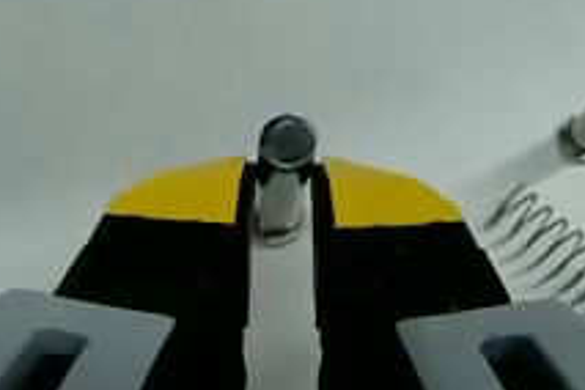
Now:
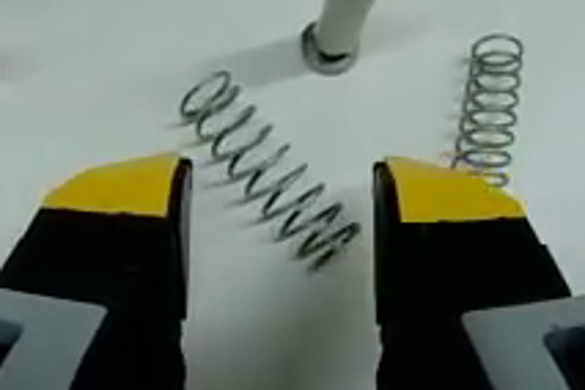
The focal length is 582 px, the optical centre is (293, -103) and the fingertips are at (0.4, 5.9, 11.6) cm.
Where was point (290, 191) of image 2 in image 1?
out of view
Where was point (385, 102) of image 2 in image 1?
out of view
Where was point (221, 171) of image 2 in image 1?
[525, 265]
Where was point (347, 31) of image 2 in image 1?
out of view
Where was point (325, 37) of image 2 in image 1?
[582, 135]
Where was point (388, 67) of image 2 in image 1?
out of view
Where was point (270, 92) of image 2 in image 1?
[545, 187]
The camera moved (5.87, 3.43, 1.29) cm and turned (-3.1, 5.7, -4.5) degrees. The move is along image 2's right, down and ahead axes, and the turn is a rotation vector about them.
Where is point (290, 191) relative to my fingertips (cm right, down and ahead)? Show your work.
Same point in image 1: out of view, so can't triangulate
Depth by eye ≈ 12.8 cm
Right of the camera ≈ -0.1 cm
Down from the camera ≈ 7.1 cm
Offset = (right, down, depth) - fingertips = (-0.1, 7.1, 12.8) - (0.4, 5.9, 11.6) = (-0.5, 1.2, 1.2) cm
Is that point where the fingertips would close? maybe
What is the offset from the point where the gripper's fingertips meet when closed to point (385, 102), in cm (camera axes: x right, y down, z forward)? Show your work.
Same point in image 1: out of view, so can't triangulate
Depth by eye ≈ 15.0 cm
Right of the camera ≈ 2.5 cm
Down from the camera ≈ 5.6 cm
Offset = (right, down, depth) - fingertips = (2.5, 5.6, 15.0) - (0.4, 5.9, 11.6) = (2.1, -0.3, 3.4) cm
Is that point where the fingertips would close? no
